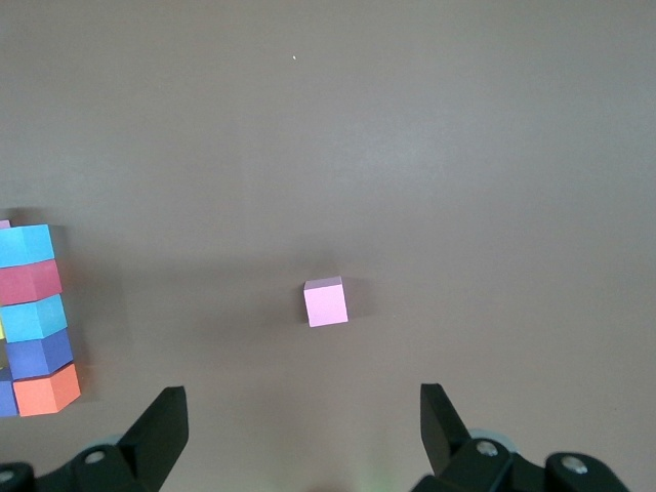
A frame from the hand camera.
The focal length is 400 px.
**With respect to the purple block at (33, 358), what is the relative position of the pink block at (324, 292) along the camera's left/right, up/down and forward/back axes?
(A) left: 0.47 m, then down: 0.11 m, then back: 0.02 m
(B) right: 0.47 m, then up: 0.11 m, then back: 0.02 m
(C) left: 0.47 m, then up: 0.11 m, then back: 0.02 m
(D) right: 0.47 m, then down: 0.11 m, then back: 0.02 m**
(B)

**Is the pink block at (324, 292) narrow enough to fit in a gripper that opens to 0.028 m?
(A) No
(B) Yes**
(A)

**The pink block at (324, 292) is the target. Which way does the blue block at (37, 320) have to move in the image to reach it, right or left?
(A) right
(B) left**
(A)

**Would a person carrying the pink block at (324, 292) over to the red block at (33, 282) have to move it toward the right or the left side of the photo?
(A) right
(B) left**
(B)

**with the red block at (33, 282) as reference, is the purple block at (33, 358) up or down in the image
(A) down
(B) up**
(A)

